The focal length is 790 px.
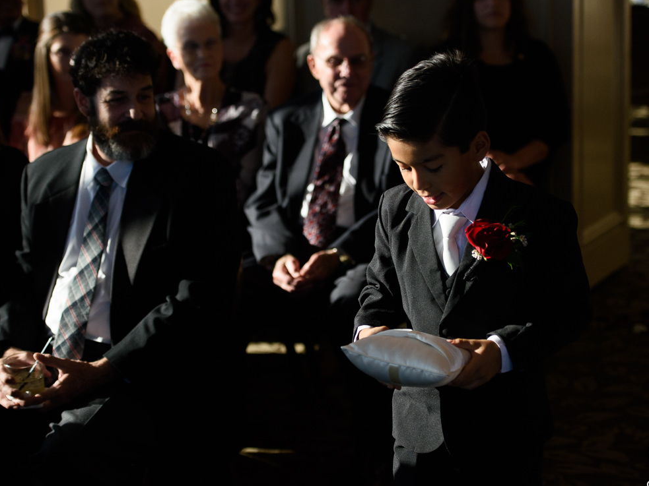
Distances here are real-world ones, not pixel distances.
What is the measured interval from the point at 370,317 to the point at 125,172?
0.94 metres

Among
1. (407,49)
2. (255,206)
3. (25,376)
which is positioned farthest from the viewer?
(407,49)

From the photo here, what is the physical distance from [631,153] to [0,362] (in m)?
7.43

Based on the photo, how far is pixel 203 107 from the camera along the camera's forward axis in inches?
129

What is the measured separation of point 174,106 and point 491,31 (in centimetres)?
147

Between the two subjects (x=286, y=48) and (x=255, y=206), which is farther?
(x=286, y=48)

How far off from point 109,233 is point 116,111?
334mm

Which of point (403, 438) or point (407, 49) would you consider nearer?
point (403, 438)

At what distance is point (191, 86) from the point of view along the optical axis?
10.9 ft

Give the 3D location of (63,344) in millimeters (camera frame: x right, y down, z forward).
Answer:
(-702, 274, 2114)

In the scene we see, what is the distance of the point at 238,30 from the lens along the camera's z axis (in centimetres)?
381

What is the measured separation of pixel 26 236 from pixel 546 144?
7.52 feet

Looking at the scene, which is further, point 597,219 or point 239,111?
point 597,219

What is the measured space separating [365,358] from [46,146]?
226 centimetres

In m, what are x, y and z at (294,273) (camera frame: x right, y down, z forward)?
(-0.10, 0.11, 2.71)

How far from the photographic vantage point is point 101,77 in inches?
85.0

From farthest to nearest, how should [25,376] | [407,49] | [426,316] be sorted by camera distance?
[407,49], [25,376], [426,316]

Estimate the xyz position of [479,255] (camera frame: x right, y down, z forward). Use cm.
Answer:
(29, 2, 144)

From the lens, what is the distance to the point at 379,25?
4.22 metres

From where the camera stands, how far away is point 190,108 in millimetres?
3276

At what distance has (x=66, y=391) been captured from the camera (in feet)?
6.44

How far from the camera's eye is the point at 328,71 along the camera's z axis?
2.95m

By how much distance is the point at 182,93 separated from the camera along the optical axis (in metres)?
3.32
